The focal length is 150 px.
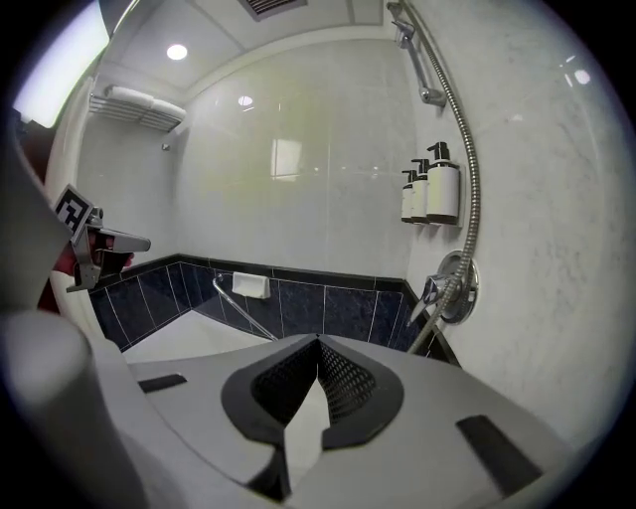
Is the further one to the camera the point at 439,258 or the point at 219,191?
the point at 219,191

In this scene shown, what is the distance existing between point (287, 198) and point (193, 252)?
788 mm

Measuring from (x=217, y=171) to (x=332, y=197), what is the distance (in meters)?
0.651

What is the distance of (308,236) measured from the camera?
2.014 ft

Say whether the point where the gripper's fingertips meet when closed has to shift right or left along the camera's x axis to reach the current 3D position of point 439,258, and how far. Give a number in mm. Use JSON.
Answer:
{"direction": "right", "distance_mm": 303}

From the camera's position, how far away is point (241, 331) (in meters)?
0.889

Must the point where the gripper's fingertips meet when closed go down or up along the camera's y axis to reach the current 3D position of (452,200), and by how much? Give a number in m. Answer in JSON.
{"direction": "up", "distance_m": 0.157}

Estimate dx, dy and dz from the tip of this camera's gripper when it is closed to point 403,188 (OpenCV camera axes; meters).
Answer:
(0.266, -0.269, 0.298)

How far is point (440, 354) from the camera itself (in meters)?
0.227

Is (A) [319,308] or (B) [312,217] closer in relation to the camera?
(B) [312,217]

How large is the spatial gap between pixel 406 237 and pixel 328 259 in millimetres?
323

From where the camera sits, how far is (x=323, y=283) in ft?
2.132

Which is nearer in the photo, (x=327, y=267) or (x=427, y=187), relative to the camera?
(x=427, y=187)

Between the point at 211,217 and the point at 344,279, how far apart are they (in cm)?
79.3

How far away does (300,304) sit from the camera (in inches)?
27.94

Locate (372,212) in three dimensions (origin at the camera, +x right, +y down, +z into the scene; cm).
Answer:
(19.4, -17.2, 53.1)

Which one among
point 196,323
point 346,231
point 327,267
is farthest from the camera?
point 196,323

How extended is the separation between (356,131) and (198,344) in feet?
4.688

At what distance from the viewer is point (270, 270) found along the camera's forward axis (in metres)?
0.697

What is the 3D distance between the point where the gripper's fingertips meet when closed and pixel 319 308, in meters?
0.613

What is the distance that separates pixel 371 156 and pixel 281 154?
1.199ft

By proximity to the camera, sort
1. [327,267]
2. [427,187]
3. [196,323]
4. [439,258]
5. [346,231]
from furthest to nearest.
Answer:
[196,323] > [327,267] > [346,231] > [439,258] > [427,187]

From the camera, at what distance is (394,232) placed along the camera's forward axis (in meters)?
0.529

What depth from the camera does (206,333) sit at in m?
0.834

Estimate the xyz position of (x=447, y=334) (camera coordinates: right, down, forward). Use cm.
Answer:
(26.4, 15.8, 23.5)

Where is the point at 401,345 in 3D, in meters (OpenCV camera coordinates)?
(0.308, 0.329, 0.479)

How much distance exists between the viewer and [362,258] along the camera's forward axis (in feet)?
1.917
